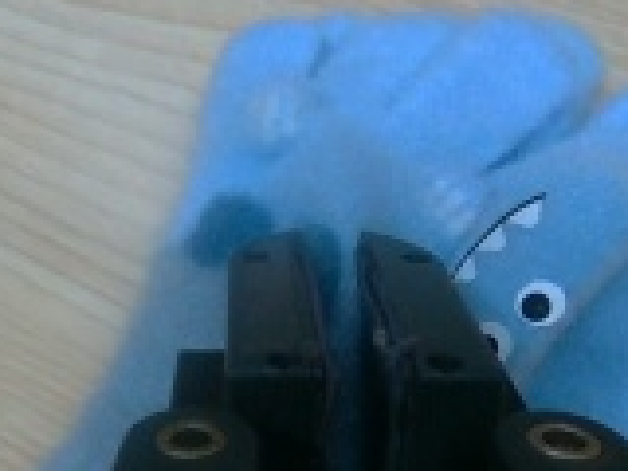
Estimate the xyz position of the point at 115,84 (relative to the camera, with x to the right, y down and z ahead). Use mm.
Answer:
(-40, -30, 168)

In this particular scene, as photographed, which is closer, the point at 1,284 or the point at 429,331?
the point at 429,331

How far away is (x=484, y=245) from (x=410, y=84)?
0.03 metres

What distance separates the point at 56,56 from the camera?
17.3cm

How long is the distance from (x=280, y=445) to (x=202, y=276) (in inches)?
2.48

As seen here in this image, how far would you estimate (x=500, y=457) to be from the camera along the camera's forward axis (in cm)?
7.0

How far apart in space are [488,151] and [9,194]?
0.289 feet

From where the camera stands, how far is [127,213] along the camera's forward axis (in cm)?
15.3

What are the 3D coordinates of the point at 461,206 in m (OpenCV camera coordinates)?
(0.019, -0.004, 0.117)

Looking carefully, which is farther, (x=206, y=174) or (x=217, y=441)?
(x=206, y=174)

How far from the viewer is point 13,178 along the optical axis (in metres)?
0.16

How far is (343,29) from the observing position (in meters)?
0.15

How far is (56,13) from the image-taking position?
0.586ft

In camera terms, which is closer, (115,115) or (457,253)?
(457,253)

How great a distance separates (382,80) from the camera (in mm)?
135

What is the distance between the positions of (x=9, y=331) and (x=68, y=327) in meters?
0.01

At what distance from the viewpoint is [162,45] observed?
0.566 feet

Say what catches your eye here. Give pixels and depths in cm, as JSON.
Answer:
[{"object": "blue glove", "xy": [433, 170], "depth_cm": 12.3}]
